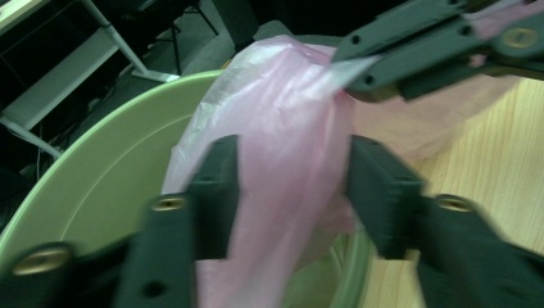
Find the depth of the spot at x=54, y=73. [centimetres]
156 centimetres
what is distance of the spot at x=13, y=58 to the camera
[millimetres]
1446 millimetres
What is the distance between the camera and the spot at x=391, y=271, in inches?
11 inches
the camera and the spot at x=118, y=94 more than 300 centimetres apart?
No
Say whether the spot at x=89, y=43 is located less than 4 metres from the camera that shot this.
Yes
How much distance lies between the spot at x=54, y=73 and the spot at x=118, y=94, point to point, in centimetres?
39 centimetres
